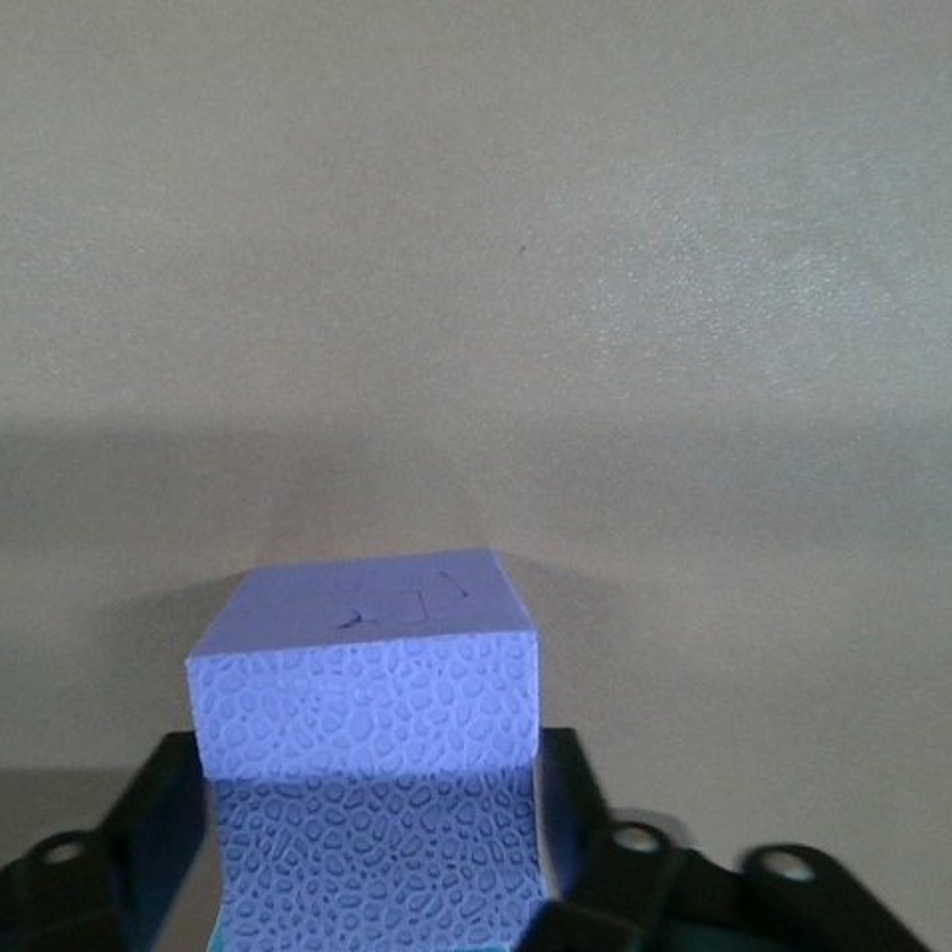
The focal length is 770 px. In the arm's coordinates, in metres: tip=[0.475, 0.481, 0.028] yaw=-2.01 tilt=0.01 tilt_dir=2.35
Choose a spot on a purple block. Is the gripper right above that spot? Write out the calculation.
Purple block: pixel (371, 764)
Going straight down, the gripper lands at: (370, 758)
Error right in the picture ≈ 0.002 m
Error up in the picture ≈ 0.013 m
Picture right, in the arm's axes = (cos(yaw), sin(yaw)) = (cos(-2.01), sin(-2.01)) = (-0.425, -0.905)
Picture up, in the arm's axes = (-sin(yaw), cos(yaw)) = (0.905, -0.425)
Move = error right × picture right + error up × picture up = 0.002 × (-0.425, -0.905) + 0.013 × (0.905, -0.425) = (0.011, -0.007) m
Target = tip + move = (0.475, 0.481) + (0.011, -0.007) = (0.486, 0.474) m
Length of the move = √(0.011² + (-0.007)²) = 0.013 m
Lined up (within 0.02 m)? 0.013 < 0.02, so yes
